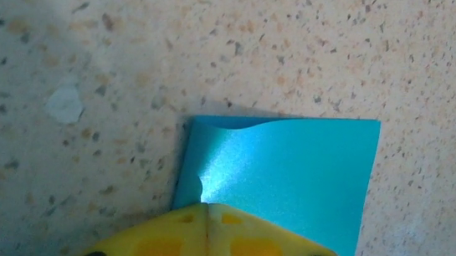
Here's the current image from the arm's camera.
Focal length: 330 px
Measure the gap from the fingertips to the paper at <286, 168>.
Around 3.2 cm to the paper at <286, 168>.
